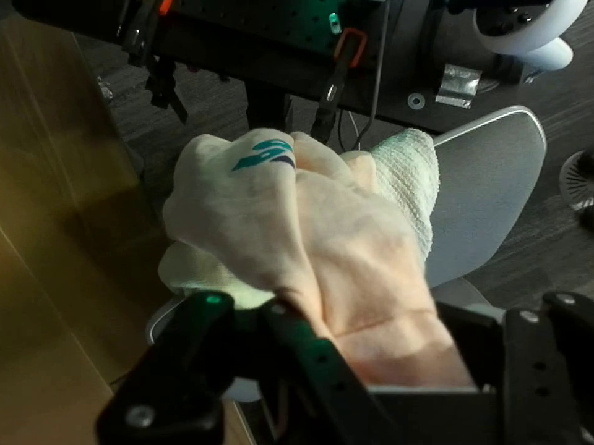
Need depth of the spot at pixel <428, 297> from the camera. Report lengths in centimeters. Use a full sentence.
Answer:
The spot at pixel <428, 297> appears at a camera distance of 13.6 cm.
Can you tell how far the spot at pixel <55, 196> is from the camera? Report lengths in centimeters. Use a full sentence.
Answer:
In camera coordinates, the spot at pixel <55, 196> has a depth of 73.8 cm.
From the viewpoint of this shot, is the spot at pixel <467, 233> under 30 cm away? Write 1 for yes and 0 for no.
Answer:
0
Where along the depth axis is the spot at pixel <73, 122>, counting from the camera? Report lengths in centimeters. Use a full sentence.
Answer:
The range from the camera to the spot at pixel <73, 122> is 78.1 cm.
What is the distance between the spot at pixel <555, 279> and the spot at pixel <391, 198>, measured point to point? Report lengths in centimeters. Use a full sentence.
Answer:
Between the spot at pixel <555, 279> and the spot at pixel <391, 198>, the distance is 136.4 cm.
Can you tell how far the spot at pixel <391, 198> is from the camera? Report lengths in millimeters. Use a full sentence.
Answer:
In this image, the depth of the spot at pixel <391, 198> is roughly 406 mm.
